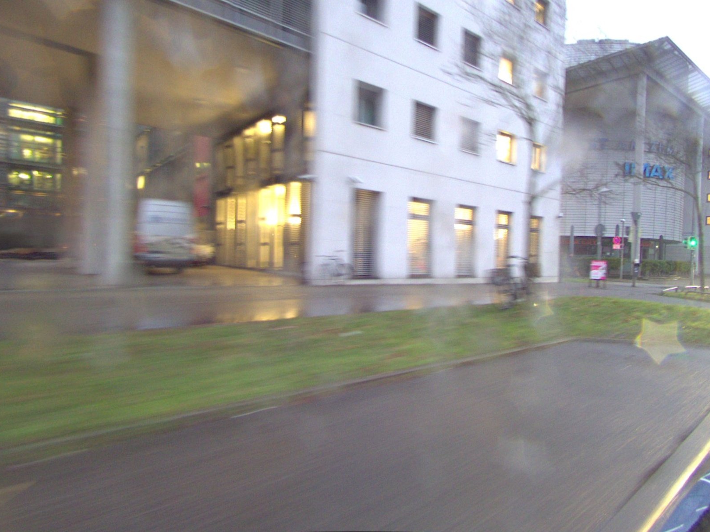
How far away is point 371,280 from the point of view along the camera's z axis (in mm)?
15075

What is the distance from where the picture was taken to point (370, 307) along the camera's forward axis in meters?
8.90

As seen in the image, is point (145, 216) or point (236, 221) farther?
point (236, 221)

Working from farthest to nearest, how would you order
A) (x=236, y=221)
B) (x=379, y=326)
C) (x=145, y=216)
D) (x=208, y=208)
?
(x=208, y=208) > (x=236, y=221) > (x=145, y=216) > (x=379, y=326)

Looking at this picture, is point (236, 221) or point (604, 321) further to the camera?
point (236, 221)

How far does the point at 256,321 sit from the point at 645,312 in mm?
8652

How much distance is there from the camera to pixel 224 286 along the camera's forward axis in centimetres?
1158

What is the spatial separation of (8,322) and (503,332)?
7.28 metres

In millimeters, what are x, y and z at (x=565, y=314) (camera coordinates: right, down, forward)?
(4330, 974, 9025)

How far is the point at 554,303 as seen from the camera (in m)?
10.7

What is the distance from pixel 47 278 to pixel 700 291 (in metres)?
22.7

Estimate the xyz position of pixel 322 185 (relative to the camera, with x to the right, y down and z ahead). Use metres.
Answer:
(-1.02, -2.42, 13.75)

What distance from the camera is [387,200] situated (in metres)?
15.4

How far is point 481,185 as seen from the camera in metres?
18.6

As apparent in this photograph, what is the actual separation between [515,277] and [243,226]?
15411 mm

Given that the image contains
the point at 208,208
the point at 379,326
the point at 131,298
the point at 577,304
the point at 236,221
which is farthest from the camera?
the point at 208,208

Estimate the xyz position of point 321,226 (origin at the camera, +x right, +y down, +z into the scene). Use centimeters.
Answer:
(-104, -119, 1377)

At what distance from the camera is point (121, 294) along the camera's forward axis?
926 cm

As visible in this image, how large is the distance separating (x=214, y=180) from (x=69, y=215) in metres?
7.33

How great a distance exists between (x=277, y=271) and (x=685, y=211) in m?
48.8

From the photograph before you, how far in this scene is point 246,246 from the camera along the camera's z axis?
71.7ft

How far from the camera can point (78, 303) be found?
26.1 feet

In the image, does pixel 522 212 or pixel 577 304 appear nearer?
pixel 577 304
